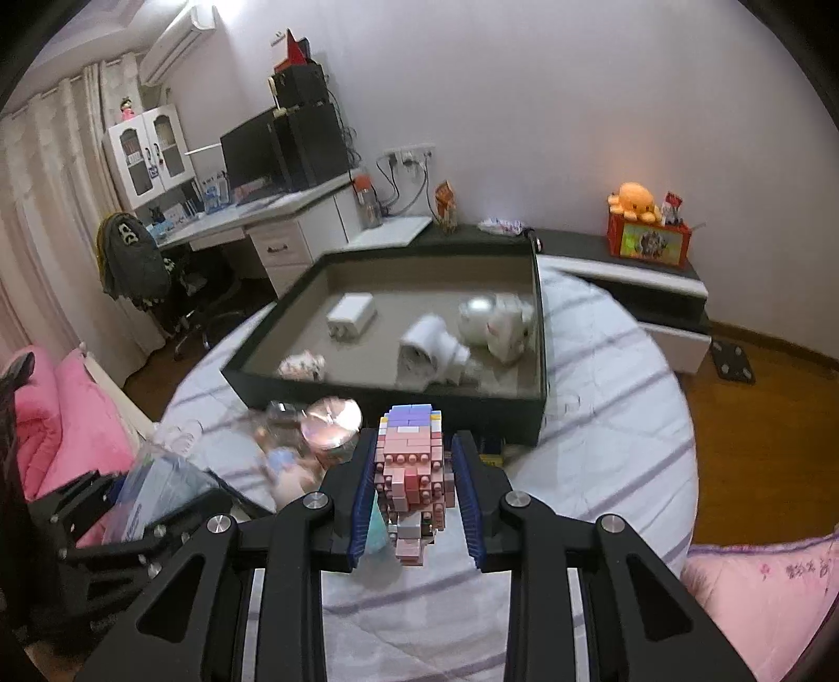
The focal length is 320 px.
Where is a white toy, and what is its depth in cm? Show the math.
Position in the image: (347, 320)
Edge pixels: (333, 337), (370, 294)
Apparent size = √((370 − 333)² + (337 − 294)²) = 57 px
Physical size ≈ 6.5 cm
Distance from the camera = focal length × physical size / apparent size = 320 × 6.5 / 57 = 36.5 cm
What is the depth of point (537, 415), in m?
0.191
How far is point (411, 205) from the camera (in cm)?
140.6
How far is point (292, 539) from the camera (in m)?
0.061
